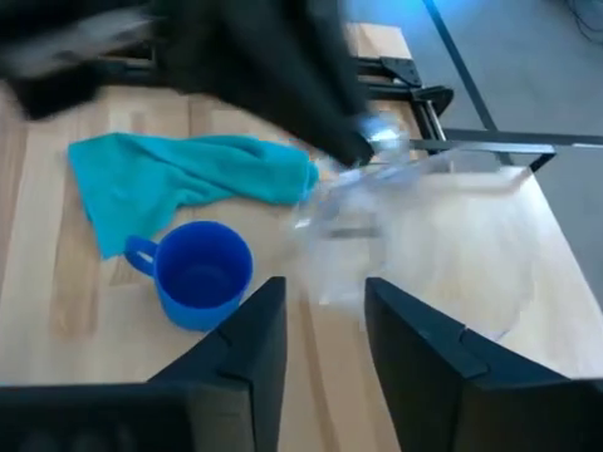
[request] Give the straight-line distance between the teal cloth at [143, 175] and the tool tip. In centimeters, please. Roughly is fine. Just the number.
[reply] 41
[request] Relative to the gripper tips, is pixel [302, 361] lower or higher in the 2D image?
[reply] lower
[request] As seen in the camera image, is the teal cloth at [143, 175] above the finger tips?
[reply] yes
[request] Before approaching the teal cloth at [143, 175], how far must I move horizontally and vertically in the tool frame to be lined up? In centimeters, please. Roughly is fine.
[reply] left 19 and down 6
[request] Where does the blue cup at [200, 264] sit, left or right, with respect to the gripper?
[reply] left
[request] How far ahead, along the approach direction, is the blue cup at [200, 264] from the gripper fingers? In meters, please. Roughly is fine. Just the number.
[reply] 0.29
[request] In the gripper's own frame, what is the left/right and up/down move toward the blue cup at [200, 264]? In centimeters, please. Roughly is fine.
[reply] left 11 and down 13
